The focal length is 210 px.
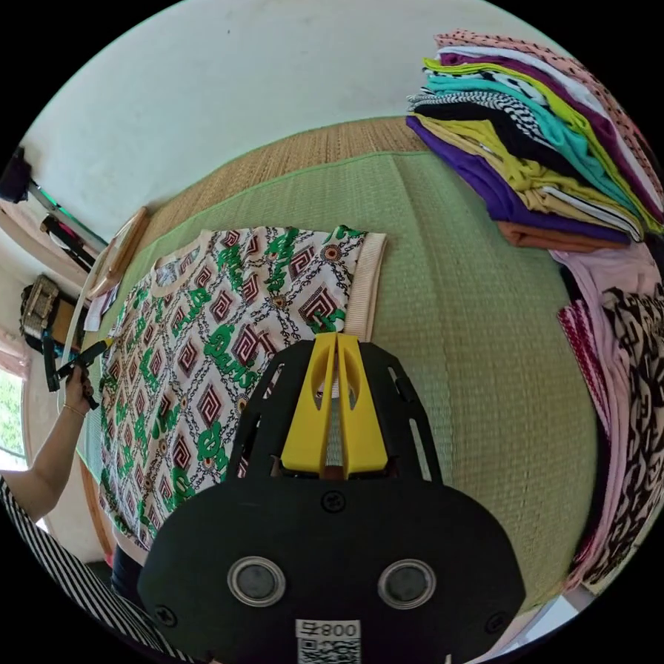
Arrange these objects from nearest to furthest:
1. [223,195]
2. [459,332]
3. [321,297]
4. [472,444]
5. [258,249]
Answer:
1. [472,444]
2. [459,332]
3. [321,297]
4. [258,249]
5. [223,195]

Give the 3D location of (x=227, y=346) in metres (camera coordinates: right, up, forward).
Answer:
(-0.121, -0.016, 0.222)

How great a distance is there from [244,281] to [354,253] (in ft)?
0.466

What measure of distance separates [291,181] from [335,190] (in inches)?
4.23

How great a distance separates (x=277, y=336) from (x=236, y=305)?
80 millimetres

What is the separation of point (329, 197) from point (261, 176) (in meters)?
0.223

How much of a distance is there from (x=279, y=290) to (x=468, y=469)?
25.1cm

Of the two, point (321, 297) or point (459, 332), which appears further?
point (321, 297)

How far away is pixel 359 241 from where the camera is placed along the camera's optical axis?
8.46 inches

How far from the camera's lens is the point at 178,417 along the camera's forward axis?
0.212 meters

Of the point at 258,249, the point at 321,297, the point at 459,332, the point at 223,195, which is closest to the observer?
the point at 459,332

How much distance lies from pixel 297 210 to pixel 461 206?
22.6 centimetres

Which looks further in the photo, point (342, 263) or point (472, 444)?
point (342, 263)

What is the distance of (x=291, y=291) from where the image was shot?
223mm

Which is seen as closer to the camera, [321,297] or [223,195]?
[321,297]

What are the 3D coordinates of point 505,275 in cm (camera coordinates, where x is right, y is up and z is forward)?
(17.7, 6.0, 16.3)

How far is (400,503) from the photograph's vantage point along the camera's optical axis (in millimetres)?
41

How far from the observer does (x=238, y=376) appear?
0.202m

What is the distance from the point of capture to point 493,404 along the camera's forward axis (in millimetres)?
132

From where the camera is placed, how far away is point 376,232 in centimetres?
22.1

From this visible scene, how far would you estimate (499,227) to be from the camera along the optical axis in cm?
18.2

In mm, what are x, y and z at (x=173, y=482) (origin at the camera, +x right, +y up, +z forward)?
(-209, -192, 178)

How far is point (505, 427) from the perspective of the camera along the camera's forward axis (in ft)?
0.400
